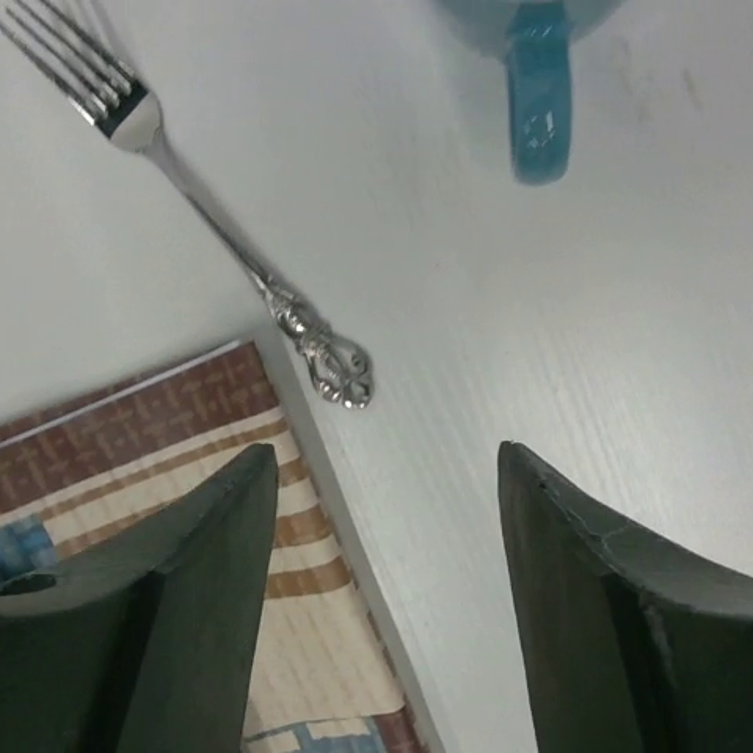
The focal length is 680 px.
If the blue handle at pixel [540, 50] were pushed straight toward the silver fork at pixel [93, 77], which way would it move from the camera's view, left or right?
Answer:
left
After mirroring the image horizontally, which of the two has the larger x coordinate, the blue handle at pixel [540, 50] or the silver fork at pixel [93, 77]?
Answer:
the silver fork
